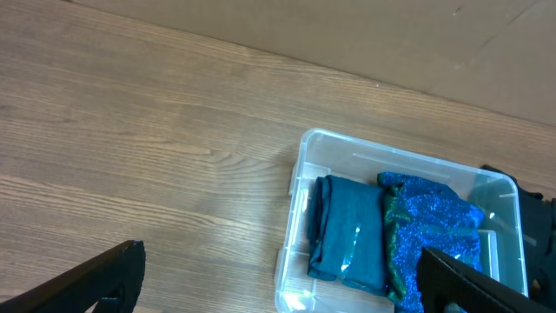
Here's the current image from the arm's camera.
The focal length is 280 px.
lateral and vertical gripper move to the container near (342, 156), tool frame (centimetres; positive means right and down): [+11.0, +14.5]
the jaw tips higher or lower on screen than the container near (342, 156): lower
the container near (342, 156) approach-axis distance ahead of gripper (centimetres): 38.1
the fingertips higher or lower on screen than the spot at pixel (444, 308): higher
